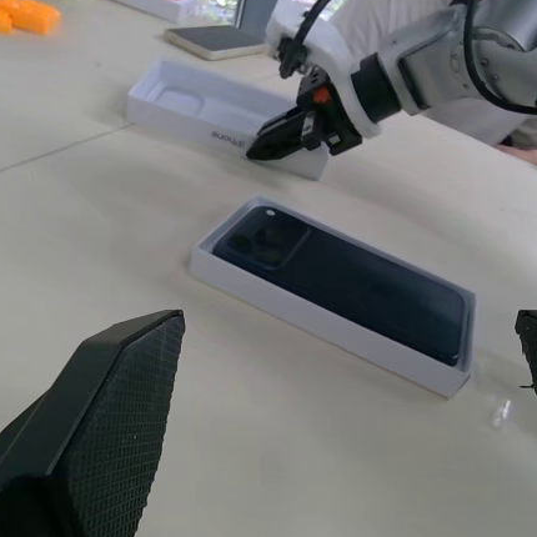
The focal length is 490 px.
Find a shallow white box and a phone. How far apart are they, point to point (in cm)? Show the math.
Shallow white box: pixel (222, 106), depth ≈ 45.9 cm
Phone: pixel (316, 265), depth ≈ 30.2 cm
Gap across the image ≈ 17.8 cm
Depth gap = 45.9 - 30.2 = 15.7 cm
Distance = √(gap across the image² + depth gap²) = √(17.8² + 15.7²) = 23.7 cm
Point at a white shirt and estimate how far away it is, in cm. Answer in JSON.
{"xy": [384, 6], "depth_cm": 84.6}
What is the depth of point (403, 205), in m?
0.428
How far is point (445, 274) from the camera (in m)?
0.362
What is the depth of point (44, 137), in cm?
33.6
